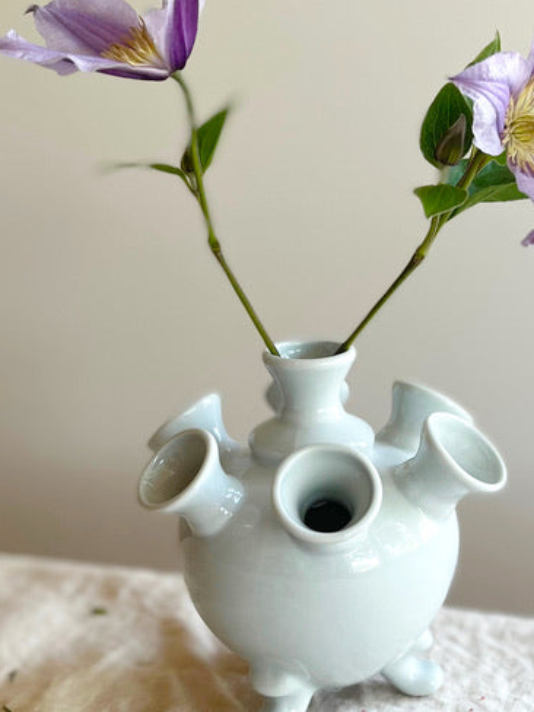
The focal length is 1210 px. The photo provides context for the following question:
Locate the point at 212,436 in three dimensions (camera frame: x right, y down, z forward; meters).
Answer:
(-0.03, 0.05, 0.73)

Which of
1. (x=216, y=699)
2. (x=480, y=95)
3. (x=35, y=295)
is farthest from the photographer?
(x=35, y=295)

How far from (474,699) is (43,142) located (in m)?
0.67

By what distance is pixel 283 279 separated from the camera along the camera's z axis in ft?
3.74

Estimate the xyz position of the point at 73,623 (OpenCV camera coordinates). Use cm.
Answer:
(-15, 21, 93)

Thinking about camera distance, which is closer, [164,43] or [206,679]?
[164,43]

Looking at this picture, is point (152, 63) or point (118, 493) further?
point (118, 493)

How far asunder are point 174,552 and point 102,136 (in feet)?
1.45

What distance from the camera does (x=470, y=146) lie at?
71 cm

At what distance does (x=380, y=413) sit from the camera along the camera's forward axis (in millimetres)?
1150

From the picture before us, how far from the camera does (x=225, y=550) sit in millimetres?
715

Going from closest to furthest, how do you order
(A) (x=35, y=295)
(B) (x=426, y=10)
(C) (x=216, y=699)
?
(C) (x=216, y=699)
(B) (x=426, y=10)
(A) (x=35, y=295)

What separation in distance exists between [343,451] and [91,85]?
1.87 feet

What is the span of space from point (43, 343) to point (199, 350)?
168mm

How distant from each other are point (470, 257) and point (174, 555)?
1.51ft

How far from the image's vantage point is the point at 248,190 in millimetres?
1122

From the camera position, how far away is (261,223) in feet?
3.70

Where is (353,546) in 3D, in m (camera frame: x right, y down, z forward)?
(0.05, 0.11, 0.70)

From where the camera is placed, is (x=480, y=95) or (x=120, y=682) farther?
(x=120, y=682)

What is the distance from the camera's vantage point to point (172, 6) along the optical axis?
66 cm

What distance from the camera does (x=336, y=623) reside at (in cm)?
71

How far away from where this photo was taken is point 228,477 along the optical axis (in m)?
0.73

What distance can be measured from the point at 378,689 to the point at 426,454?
193 mm
